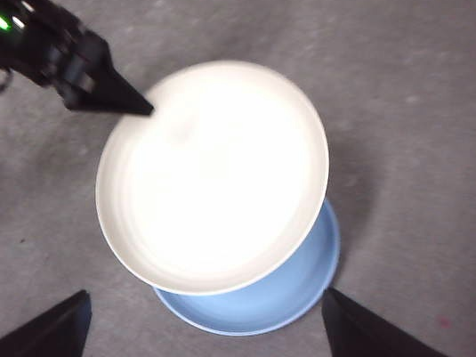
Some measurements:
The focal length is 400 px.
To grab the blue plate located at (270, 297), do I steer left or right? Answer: right
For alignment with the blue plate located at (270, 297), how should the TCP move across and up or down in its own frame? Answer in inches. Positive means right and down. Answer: 2, 6
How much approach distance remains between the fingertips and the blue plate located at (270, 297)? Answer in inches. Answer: 9
